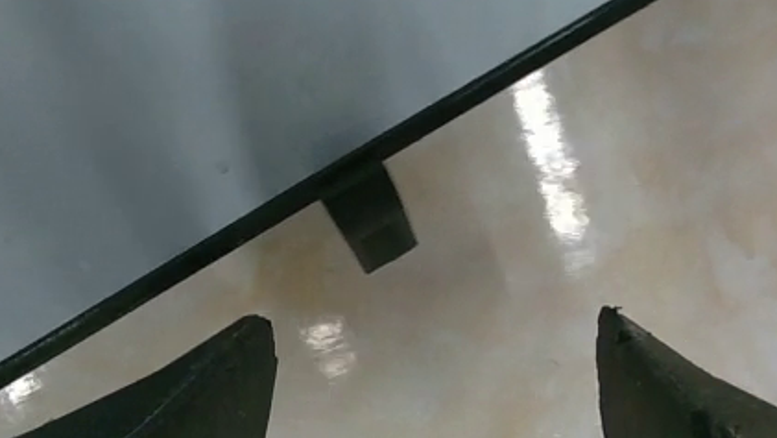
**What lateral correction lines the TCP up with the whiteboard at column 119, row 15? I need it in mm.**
42 mm left

